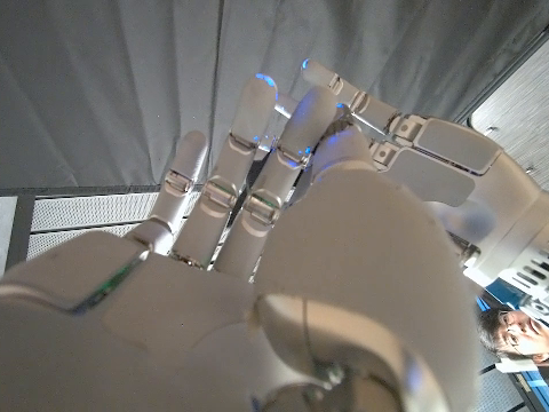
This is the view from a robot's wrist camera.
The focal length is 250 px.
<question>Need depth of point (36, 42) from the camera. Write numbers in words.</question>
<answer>thirty-nine centimetres</answer>
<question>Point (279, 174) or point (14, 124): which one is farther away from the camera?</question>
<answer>point (14, 124)</answer>
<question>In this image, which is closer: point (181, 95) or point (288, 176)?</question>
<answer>point (288, 176)</answer>
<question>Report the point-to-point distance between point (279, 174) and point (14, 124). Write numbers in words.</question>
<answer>sixty-seven centimetres</answer>
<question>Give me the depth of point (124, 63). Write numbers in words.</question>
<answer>forty-six centimetres</answer>
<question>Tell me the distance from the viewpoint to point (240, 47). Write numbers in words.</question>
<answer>fifty-one centimetres</answer>
